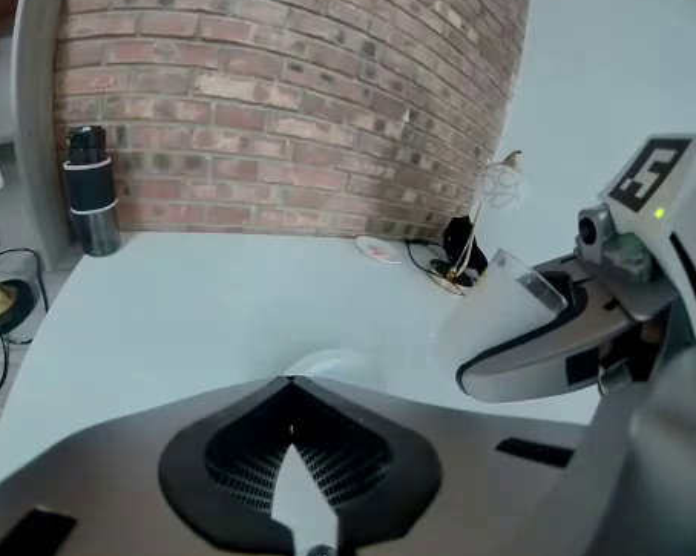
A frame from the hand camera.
lens-to-point at [495, 204] distance:
51.3 centimetres
closest between the point at [370, 153] and the point at [489, 186]:
the point at [489, 186]
the point at [282, 251] or the point at [241, 290] in front:
the point at [241, 290]
depth reading for the point at [120, 236]:
32.5 centimetres
